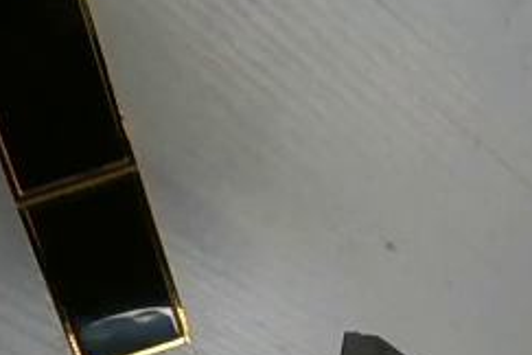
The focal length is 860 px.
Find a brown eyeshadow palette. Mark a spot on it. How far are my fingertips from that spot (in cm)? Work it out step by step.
Where the fingertips would meet: pixel (156, 350), depth ≈ 14.9 cm
Brown eyeshadow palette: pixel (20, 20), depth ≈ 13.9 cm
Forward = object depth − fingertip depth = 13.9 − 14.9 = -1.0 cm
Right of the fingertips ≈ -2.2 cm
Down from the fingertips ≈ -5.4 cm
Distance = √(forward² + right² + down²) = √((-1.0)² + (-2.2)² + (-5.4)²) = 5.9 cm
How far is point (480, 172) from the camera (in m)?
0.189
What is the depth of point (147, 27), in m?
0.163
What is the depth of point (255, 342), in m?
0.195
